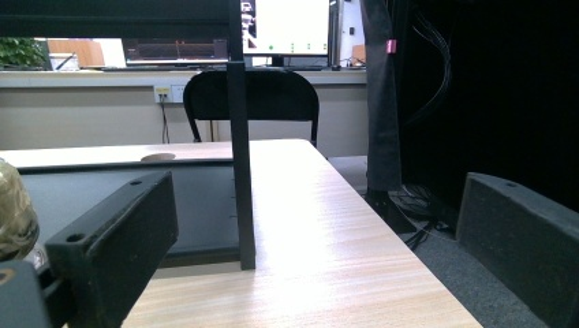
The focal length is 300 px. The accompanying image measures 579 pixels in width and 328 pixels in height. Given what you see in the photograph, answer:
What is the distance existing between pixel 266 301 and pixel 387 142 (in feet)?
4.006

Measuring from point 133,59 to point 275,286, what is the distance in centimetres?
189.8

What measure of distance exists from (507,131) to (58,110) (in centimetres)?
188.5

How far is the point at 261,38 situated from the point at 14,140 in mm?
1340

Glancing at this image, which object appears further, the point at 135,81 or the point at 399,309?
the point at 135,81

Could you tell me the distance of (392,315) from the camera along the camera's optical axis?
15.1 cm

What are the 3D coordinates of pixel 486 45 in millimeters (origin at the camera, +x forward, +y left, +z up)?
(1041, -696, 419)

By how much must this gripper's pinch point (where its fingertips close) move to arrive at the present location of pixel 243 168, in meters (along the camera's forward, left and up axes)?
(0.044, 0.032, 0.005)

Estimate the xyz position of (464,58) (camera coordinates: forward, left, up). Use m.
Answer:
(1.120, -0.666, 0.404)

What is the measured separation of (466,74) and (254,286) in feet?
4.070

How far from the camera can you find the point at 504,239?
0.076 metres

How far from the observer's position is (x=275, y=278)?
0.179 metres

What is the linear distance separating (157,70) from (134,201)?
1.621 metres

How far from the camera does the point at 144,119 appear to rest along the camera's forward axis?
4.826ft

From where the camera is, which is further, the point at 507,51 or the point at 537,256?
the point at 507,51

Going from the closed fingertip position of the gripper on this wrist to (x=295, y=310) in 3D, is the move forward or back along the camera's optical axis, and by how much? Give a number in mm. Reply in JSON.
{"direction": "forward", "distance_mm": 43}

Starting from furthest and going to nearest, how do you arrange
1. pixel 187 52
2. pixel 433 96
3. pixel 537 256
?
pixel 187 52 > pixel 433 96 > pixel 537 256

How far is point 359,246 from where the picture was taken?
210 millimetres

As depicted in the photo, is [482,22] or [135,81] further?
[135,81]

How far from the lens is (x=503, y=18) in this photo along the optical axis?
988mm

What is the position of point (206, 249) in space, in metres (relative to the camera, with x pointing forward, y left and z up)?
(0.195, 0.053, -0.055)

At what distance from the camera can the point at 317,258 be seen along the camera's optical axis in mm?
197

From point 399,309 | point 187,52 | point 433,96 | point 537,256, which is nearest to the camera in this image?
point 537,256

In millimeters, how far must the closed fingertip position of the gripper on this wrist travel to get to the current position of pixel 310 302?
83

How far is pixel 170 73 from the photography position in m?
1.429

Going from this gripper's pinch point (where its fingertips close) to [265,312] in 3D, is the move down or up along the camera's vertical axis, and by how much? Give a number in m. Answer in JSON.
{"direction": "down", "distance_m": 0.069}

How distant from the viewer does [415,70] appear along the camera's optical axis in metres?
1.250
